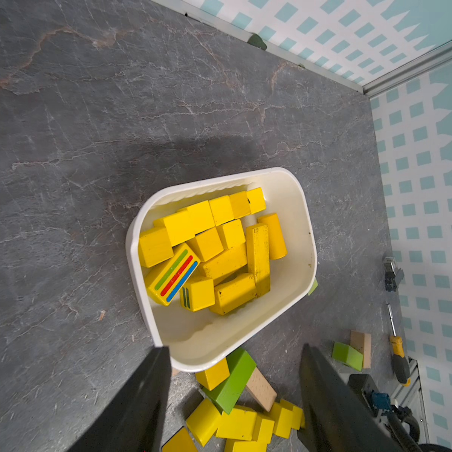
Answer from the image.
In this image, the white bowl at (131, 242) sits on the gripper's left.
Looking through the camera, the white bowl at (131, 242) is about 0.207 meters away.
